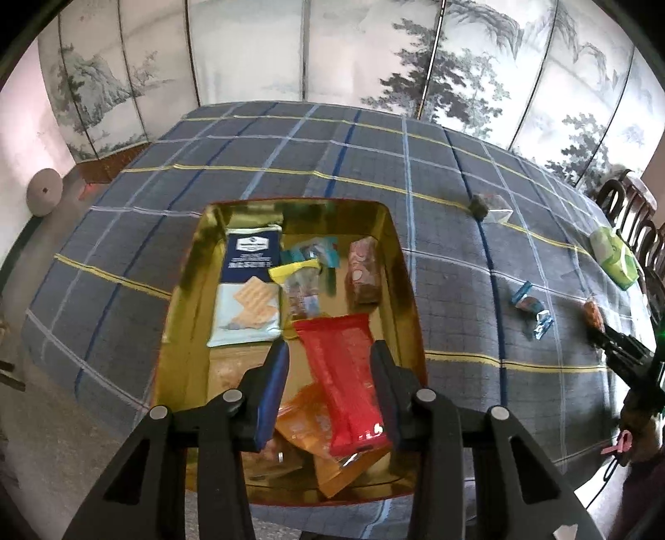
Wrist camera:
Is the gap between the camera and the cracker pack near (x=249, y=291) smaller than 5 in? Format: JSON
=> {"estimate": false}
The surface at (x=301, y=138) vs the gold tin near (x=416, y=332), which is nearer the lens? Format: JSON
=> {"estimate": "gold tin near (x=416, y=332)"}
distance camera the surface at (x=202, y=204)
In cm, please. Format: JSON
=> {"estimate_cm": 29.0}
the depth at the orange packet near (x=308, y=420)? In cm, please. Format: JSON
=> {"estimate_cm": 15.0}
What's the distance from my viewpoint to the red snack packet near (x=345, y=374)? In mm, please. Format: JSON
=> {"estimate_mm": 162}
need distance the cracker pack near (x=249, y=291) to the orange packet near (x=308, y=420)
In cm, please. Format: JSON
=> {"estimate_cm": 11.3}
